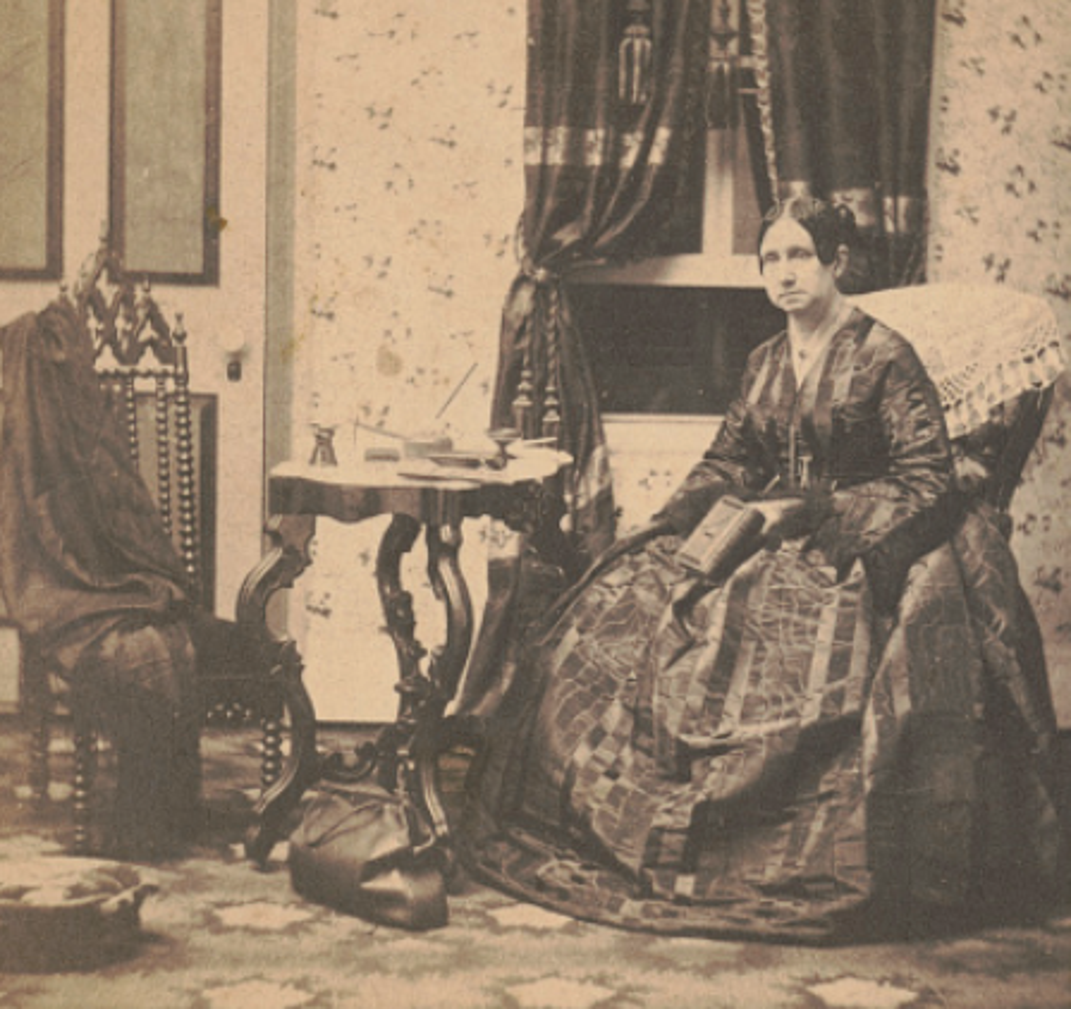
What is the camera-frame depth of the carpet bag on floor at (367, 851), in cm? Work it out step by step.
Edge pixels: (287, 860), (442, 860)
Actual size parallel to the image plane ≈ 29.4 cm
Size in the image = 442 - 287 = 155 px
Focal length ≈ 1570 px
Distance from the camera = focal length * actual size / size in the image = 1570 * 29.4 / 155 = 297.8 cm
